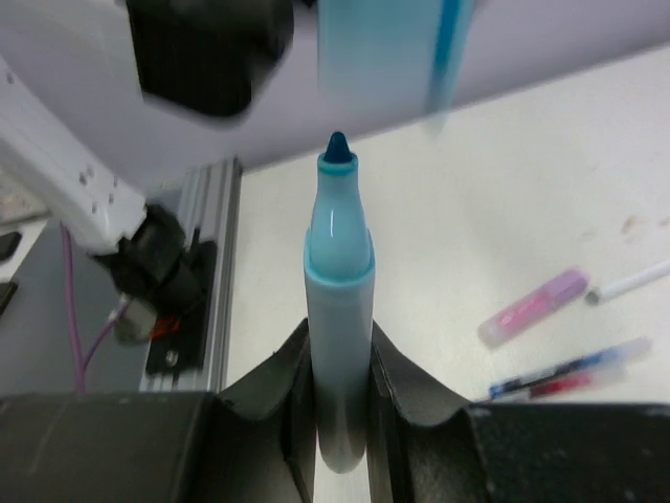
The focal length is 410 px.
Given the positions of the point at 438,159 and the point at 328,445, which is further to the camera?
the point at 438,159

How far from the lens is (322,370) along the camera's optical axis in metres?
0.096

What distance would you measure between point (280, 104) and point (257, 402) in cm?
64.0

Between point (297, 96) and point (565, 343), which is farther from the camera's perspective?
point (297, 96)

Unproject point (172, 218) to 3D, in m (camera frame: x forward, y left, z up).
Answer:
(0.442, 0.184, 0.043)

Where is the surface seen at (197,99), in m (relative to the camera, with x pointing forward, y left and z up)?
(0.209, 0.075, 0.081)

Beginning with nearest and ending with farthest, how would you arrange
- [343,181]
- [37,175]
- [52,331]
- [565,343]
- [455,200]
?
[343,181]
[37,175]
[565,343]
[455,200]
[52,331]

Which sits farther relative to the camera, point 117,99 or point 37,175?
point 117,99

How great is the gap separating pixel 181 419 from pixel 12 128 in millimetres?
382

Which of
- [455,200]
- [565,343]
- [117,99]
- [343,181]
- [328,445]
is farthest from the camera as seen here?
[117,99]

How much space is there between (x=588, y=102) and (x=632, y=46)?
0.170 m

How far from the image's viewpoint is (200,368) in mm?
454

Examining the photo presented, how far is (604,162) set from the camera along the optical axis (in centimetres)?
50.0

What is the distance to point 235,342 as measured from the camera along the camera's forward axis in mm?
478

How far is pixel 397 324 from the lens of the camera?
43.6 centimetres

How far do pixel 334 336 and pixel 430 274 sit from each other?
0.390 meters

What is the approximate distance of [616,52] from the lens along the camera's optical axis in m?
0.645

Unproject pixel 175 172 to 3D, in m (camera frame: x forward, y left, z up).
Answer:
(0.722, 0.296, 0.151)

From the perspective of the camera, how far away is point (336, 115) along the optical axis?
67.5cm

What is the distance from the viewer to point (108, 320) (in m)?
0.557

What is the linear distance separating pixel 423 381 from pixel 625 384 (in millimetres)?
349

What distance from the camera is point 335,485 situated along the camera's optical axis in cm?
35.4

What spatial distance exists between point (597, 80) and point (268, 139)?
0.515 metres
